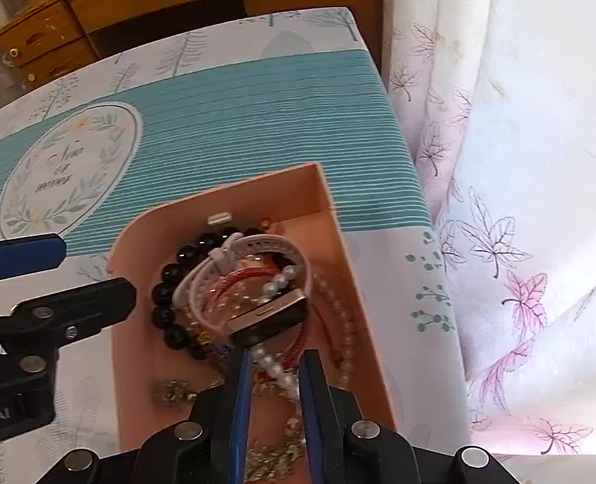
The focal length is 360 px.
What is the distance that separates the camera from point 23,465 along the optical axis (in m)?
0.168

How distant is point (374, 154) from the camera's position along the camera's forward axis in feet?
0.875

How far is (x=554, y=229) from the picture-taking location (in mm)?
259

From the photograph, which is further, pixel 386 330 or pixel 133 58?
pixel 133 58

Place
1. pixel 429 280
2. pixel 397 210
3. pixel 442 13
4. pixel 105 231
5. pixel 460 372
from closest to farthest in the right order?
pixel 460 372
pixel 429 280
pixel 397 210
pixel 105 231
pixel 442 13

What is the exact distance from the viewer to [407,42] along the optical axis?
1.855ft

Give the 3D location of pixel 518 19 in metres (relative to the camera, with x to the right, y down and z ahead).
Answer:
(0.162, -0.165, 0.188)

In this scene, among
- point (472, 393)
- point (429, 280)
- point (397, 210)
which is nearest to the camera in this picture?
point (429, 280)

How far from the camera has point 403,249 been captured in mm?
223

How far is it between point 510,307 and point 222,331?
1.201ft

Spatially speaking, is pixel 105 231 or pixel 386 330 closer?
pixel 386 330

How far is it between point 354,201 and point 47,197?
29.6cm

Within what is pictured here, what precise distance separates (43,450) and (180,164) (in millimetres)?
253

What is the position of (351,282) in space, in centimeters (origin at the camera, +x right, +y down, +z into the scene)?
(2.6, 1.9, 16.9)

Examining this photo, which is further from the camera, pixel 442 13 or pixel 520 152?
pixel 442 13

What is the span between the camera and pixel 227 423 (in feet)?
0.252

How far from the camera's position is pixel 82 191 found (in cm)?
29.2

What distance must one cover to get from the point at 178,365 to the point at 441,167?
487mm

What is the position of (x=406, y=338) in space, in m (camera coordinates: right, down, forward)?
(0.063, 0.055, 0.195)

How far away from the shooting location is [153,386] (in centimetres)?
18.6

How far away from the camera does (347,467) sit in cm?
6.8

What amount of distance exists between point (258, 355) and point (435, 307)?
0.108 metres

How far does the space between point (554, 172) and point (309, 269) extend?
218 millimetres
